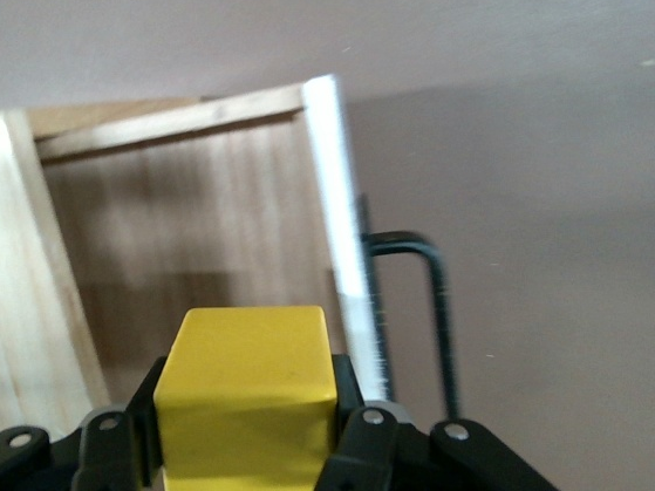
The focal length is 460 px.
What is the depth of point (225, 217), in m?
0.224
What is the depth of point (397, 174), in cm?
34.7
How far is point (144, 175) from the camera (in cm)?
22.4
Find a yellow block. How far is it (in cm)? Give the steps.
Location: (247, 396)
Edge pixels: (155, 399), (335, 399)
Size in the image = 335 - 155 = 180 px
Physical size ≈ 5.0 cm
Distance from the camera = focal length × physical size / size in the image = 460 × 5.0 / 180 = 12.8 cm
